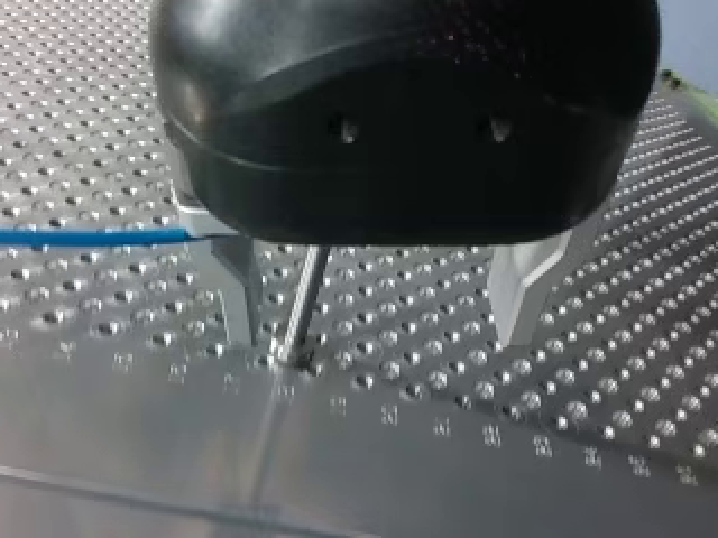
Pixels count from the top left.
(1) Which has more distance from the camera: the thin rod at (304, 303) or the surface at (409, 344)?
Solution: the surface at (409, 344)
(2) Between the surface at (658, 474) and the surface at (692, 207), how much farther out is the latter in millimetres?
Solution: 243 millimeters
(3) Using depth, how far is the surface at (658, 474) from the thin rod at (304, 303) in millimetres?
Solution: 151 millimeters
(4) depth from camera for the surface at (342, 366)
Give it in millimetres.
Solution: 269 millimeters
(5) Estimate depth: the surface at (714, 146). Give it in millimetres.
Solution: 656 millimeters
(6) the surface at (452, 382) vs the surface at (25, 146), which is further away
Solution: the surface at (25, 146)
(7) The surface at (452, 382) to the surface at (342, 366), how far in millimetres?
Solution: 46 millimeters
